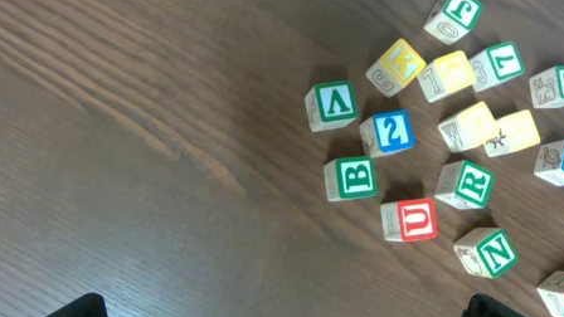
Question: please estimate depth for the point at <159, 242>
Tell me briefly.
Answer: It's about 11.8 inches away.

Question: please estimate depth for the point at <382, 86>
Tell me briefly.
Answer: It's about 13.6 inches away.

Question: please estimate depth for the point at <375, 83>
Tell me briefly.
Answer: It's about 13.7 inches away.

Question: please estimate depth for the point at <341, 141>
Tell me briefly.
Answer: It's about 13.3 inches away.

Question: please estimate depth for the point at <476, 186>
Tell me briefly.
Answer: It's about 12.6 inches away.

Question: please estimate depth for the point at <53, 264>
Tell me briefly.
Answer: It's about 11.2 inches away.

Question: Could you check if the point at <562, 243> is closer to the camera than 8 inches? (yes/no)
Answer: no

